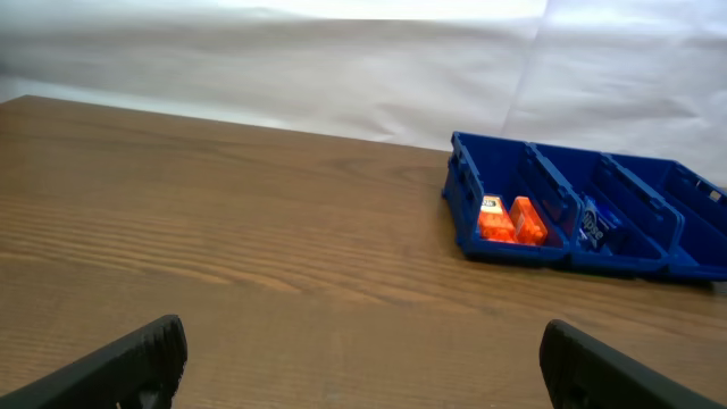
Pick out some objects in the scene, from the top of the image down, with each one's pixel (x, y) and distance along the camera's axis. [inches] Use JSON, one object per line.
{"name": "blue plastic bin", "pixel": [478, 165], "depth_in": 18.5}
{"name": "orange box", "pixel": [494, 223], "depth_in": 15.4}
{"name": "blue plastic bin", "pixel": [654, 227], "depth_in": 14.5}
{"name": "dark blue packet", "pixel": [600, 227], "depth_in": 16.1}
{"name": "orange box", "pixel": [529, 230], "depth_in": 14.6}
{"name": "blue plastic bin", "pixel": [700, 252], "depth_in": 16.2}

